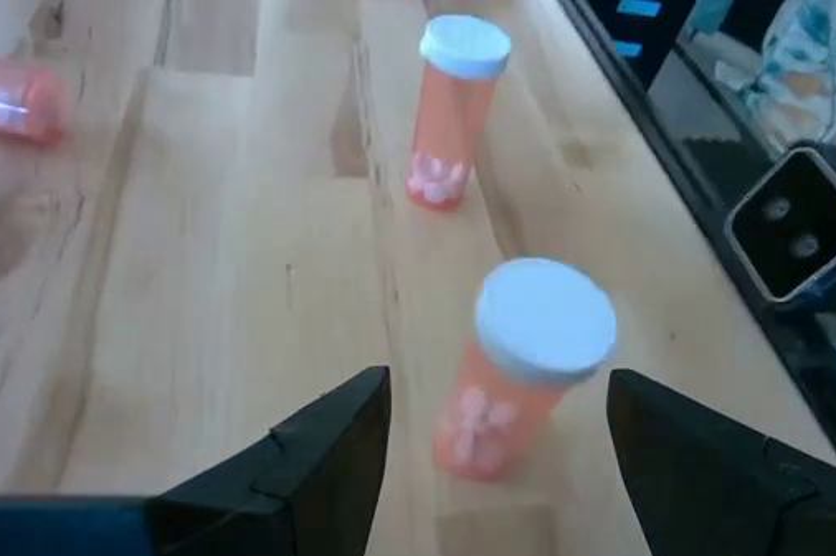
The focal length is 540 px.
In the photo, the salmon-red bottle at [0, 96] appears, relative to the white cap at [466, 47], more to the left.
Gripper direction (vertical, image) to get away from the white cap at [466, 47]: down.
